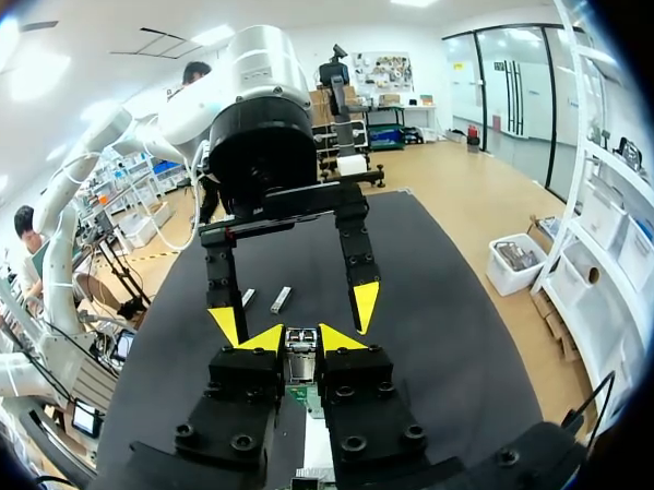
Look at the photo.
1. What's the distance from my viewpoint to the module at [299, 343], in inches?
4.1
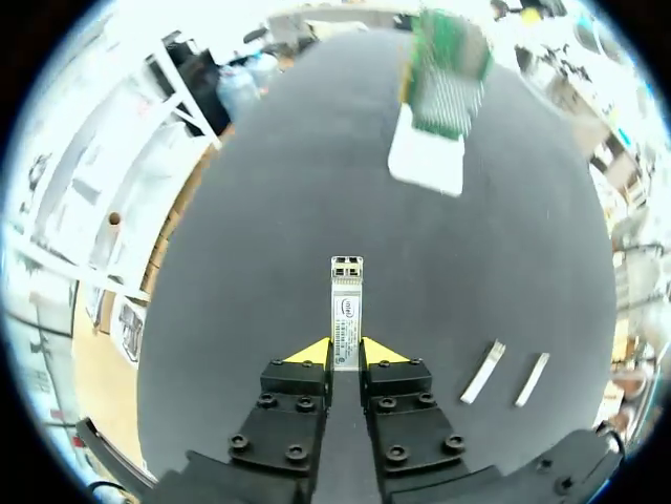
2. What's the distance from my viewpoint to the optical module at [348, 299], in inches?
4.2
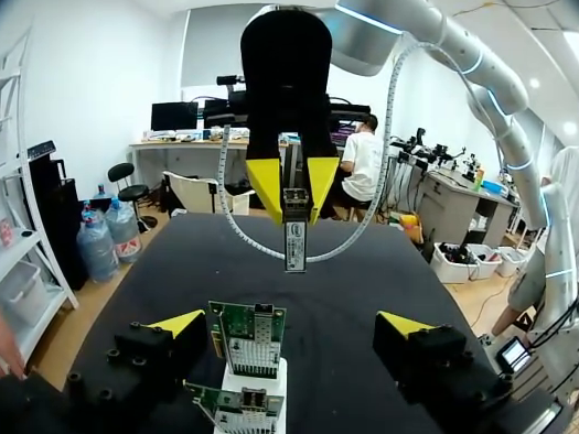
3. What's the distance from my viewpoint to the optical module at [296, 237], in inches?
5.4
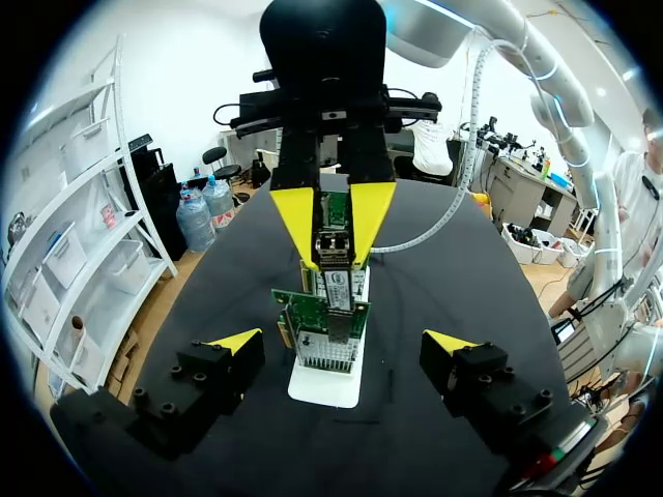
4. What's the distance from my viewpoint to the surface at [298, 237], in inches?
4.6
